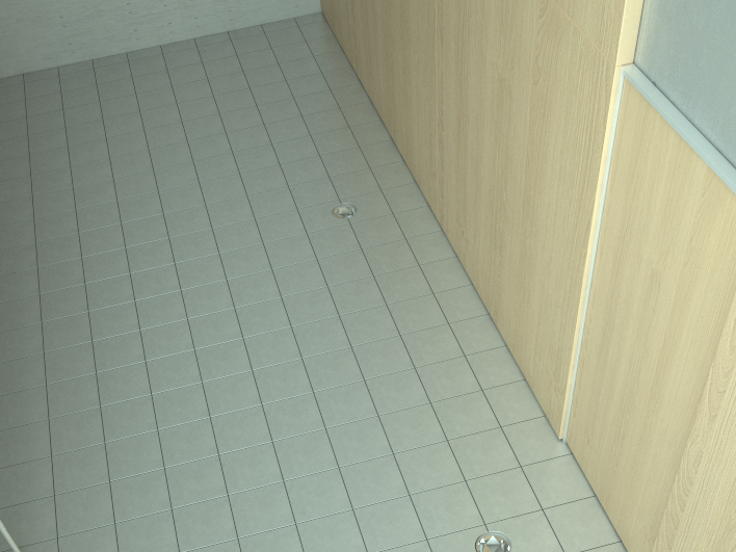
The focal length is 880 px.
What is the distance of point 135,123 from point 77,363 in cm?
300

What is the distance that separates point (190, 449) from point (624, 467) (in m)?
2.46

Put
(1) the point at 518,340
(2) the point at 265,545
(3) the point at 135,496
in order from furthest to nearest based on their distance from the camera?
(1) the point at 518,340 → (3) the point at 135,496 → (2) the point at 265,545

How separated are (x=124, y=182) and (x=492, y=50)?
354cm

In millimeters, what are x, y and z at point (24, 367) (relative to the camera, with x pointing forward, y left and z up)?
(5845, 2239, -570)

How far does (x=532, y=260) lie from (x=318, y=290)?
1.77 meters

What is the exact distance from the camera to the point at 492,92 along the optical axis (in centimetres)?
521

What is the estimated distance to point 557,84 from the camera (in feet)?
14.3

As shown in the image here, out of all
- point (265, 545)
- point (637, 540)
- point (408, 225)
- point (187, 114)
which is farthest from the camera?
point (187, 114)

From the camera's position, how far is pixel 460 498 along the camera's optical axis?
15.4 ft

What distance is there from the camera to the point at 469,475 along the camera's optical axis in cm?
483

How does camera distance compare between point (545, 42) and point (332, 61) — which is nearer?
point (545, 42)

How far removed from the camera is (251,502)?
4.78m

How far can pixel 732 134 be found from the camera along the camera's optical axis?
3193 millimetres

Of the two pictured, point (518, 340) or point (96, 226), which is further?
point (96, 226)

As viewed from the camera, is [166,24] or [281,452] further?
[166,24]

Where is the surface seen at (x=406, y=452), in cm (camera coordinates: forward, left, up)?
(500, -22, -97)

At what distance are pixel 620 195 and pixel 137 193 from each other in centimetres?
446

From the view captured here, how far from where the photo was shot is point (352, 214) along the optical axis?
693 cm

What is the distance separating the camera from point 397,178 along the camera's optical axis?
726cm

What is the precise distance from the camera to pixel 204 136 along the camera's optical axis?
799 cm

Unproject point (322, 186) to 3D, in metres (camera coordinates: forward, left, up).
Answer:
(7.25, 0.34, 0.63)

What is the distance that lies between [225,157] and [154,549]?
389 centimetres
